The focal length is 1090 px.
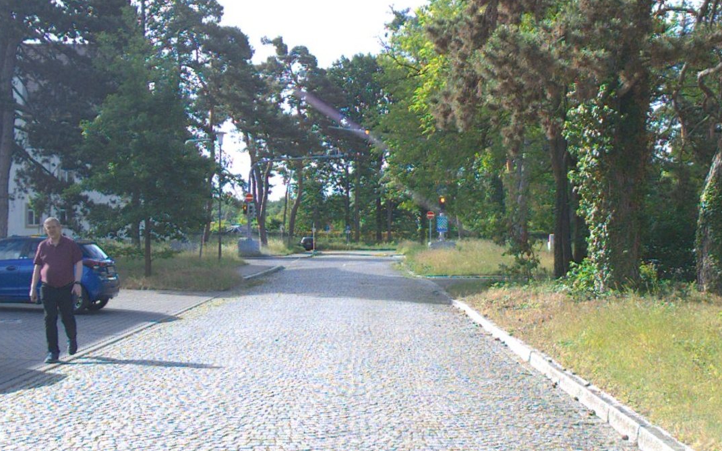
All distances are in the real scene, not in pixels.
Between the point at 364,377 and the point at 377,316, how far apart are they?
9072mm

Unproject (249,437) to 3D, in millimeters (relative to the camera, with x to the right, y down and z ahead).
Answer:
(-841, 1529, 8231)

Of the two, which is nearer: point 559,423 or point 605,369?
point 559,423

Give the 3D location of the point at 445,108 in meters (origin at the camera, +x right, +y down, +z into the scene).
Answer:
(1.79, -2.38, 23.11)

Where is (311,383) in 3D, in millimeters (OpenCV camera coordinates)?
(-513, 1560, 11224)

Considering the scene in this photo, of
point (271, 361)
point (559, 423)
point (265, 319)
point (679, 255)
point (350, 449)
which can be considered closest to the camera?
point (350, 449)

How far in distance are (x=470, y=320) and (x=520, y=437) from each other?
39.0 feet

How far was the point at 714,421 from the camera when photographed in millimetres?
8071

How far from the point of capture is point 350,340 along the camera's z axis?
52.0ft

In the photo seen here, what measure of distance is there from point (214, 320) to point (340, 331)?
12.1ft

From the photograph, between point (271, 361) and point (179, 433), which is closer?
point (179, 433)

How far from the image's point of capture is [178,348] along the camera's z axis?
15.1 m

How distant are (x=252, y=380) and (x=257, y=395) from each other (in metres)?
1.06

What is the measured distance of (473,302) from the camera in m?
22.6

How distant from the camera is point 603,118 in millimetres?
19230

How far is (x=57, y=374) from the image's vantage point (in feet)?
42.3

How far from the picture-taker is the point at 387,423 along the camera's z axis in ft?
29.3

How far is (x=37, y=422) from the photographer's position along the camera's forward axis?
9320mm

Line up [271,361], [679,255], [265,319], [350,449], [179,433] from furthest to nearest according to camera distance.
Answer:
[679,255] → [265,319] → [271,361] → [179,433] → [350,449]

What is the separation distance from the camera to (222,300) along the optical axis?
27137mm

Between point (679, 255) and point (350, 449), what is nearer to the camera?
point (350, 449)

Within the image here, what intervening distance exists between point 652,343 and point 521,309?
303 inches

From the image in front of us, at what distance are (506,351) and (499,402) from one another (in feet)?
16.7
